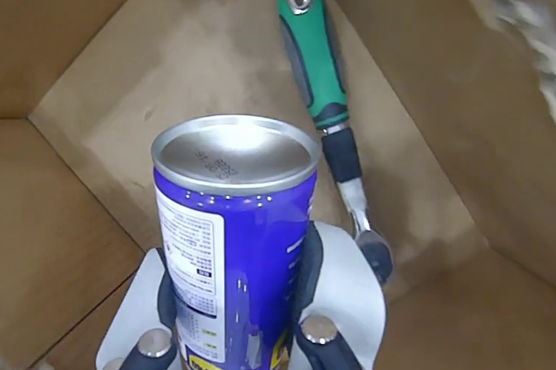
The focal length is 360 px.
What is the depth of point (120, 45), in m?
0.244
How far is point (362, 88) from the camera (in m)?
0.231
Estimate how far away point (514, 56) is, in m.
0.095
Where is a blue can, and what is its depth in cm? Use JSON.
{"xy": [233, 180], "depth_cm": 8.5}
